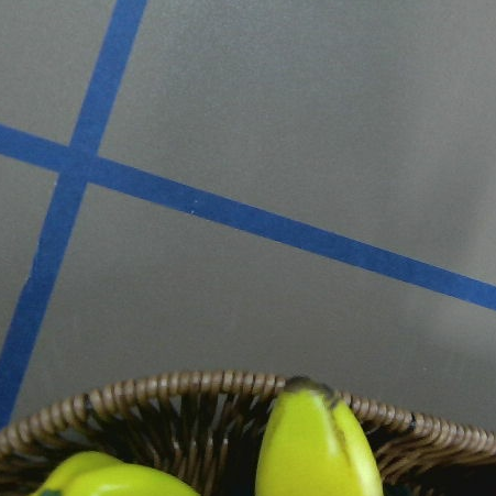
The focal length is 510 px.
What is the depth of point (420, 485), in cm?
20.8
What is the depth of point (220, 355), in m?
0.20
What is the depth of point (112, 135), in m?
0.18
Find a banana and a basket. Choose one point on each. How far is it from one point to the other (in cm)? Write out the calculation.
Banana: at (315, 458), depth ≈ 13.9 cm
Basket: at (193, 425), depth ≈ 17.7 cm
Offset in the image plane ≈ 4.0 cm
Depth offset = 17.7 − 13.9 = 3.8 cm
Total distance = √(offset in the image plane² + depth offset²) = √(4.0² + 3.8²) = 5.5 cm
